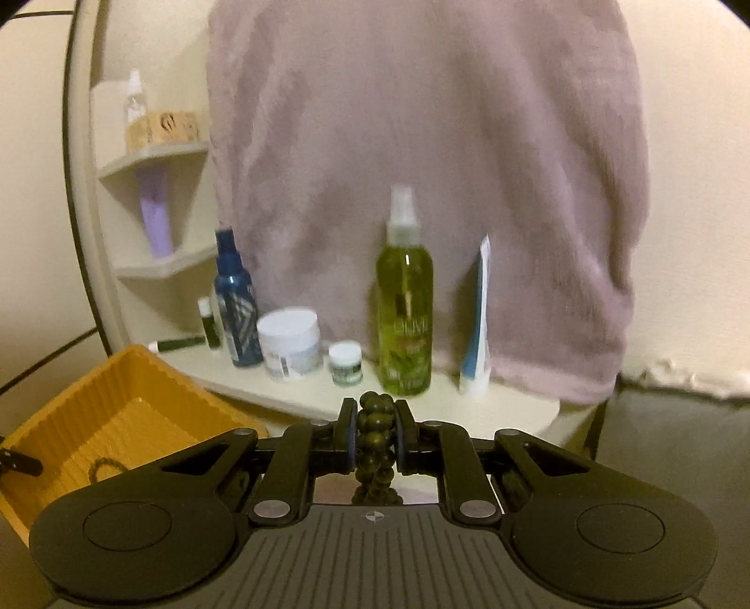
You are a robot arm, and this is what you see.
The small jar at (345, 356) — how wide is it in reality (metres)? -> The small jar at (345, 356) is roughly 0.031 m across.
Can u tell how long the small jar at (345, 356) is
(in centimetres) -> Based on the photo, the length of the small jar at (345, 356) is estimated at 4.6 cm.
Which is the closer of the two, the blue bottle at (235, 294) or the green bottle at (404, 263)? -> Of the blue bottle at (235, 294) and the green bottle at (404, 263), the shallower in depth is the green bottle.
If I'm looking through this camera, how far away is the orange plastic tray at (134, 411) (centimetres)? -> The estimated depth of the orange plastic tray at (134, 411) from the camera is 36.9 cm.
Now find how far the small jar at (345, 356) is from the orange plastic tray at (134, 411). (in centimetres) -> A string stretched from the orange plastic tray at (134, 411) to the small jar at (345, 356) would measure 29.7 cm.
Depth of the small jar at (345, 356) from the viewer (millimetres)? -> The z-distance from the camera to the small jar at (345, 356) is 340 mm.
